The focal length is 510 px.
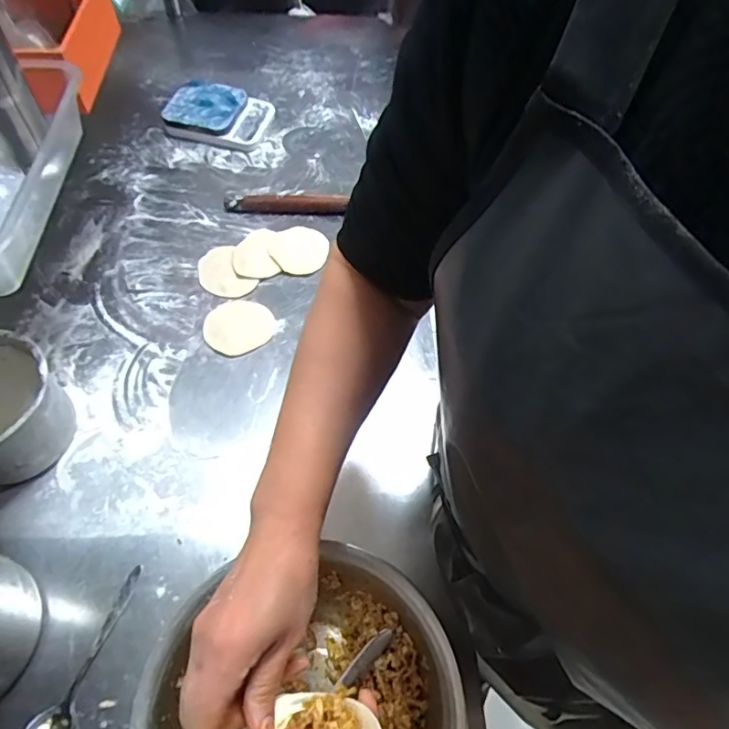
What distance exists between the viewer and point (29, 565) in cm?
57.6

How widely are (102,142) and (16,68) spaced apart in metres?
0.485

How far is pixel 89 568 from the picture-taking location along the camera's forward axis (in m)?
0.572

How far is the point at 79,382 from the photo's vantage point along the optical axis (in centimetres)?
69.3

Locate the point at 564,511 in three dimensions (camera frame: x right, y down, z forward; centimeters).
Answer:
(8.8, 6.5, 22.7)

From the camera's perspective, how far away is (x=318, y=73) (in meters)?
1.080

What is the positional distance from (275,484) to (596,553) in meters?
0.216

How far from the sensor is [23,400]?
62.1cm

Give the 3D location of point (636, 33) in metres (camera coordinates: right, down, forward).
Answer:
(0.089, -0.109, 0.169)

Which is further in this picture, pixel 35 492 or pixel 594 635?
pixel 35 492

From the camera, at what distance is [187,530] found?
1.961 feet

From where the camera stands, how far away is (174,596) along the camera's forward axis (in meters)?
0.557

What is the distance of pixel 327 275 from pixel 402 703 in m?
0.392

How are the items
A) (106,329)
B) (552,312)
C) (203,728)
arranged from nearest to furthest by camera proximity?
(552,312), (203,728), (106,329)

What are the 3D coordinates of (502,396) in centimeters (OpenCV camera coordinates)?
(6.5, 1.5, 24.0)

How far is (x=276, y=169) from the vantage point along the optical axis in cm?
92.3

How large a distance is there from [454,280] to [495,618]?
29.3 cm

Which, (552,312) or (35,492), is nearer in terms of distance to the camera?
(552,312)

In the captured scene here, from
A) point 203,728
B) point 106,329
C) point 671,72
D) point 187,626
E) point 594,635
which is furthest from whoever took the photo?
point 106,329

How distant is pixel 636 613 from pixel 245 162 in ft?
2.995

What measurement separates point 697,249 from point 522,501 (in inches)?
5.37

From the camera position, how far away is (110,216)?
85.9 centimetres

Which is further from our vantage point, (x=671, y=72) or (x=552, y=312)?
(x=552, y=312)
